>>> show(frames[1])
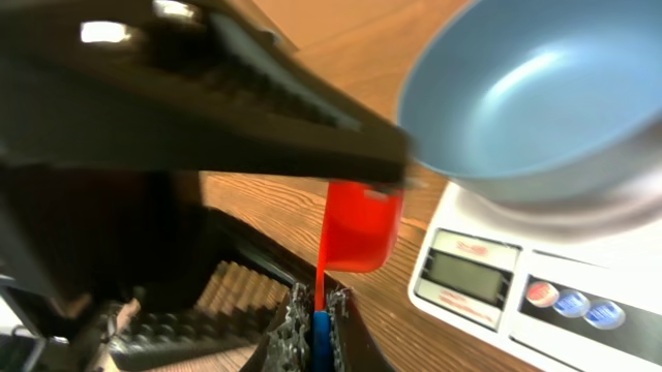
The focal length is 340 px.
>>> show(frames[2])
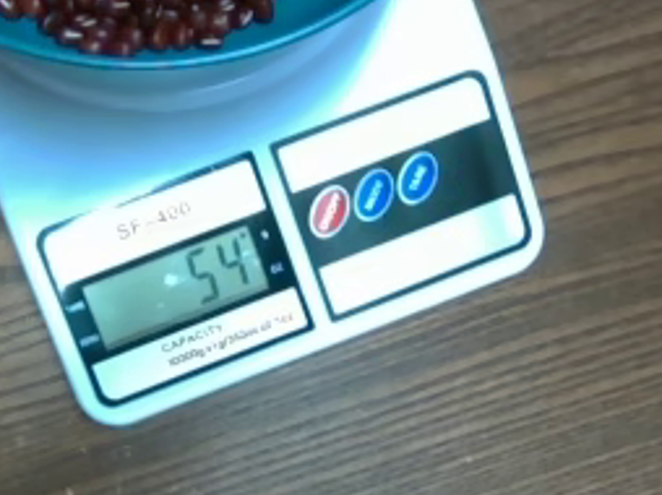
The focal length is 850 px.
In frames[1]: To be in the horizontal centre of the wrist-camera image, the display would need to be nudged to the left.
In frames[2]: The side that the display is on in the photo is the left.
